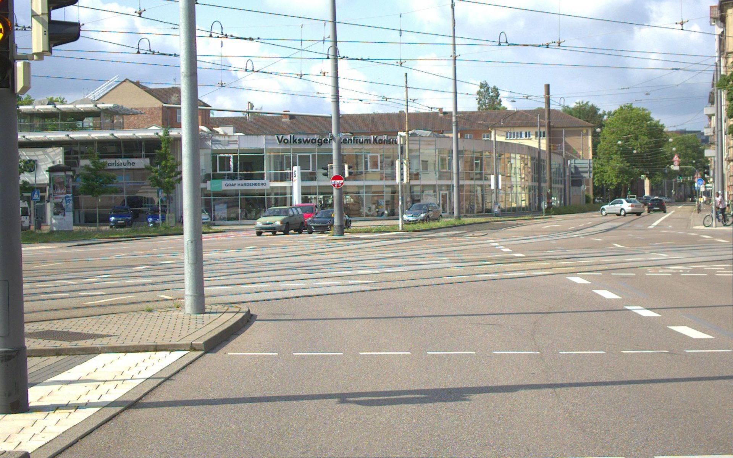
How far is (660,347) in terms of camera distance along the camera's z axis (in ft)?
48.0

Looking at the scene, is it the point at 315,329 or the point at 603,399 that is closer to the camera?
the point at 603,399

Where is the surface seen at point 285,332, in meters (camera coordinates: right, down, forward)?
(-0.96, 1.30, 15.88)

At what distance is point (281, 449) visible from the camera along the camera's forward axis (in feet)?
27.2

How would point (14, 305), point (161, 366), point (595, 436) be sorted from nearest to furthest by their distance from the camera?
point (595, 436) < point (161, 366) < point (14, 305)

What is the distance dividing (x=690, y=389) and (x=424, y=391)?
2.30 metres

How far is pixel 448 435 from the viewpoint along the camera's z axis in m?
8.83

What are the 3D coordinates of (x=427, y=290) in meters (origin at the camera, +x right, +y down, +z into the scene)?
(1.10, 1.14, 22.71)

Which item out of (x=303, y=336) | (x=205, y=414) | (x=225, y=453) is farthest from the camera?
(x=303, y=336)

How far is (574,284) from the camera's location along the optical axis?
2387 centimetres

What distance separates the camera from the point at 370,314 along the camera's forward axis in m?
18.5

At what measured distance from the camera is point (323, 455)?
8.08 meters

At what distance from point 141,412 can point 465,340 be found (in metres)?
6.20

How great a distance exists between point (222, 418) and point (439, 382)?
260cm

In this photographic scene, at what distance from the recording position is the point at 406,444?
8526mm

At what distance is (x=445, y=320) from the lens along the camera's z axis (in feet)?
58.1

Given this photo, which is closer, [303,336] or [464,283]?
[303,336]

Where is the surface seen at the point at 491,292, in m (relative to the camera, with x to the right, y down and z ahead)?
(2.18, 1.15, 22.32)

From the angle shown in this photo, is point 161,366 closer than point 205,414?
No

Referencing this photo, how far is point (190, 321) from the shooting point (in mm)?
16033

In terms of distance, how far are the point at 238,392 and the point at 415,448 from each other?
2697 mm

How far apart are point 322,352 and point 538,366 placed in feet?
7.82

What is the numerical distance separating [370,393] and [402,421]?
1373mm
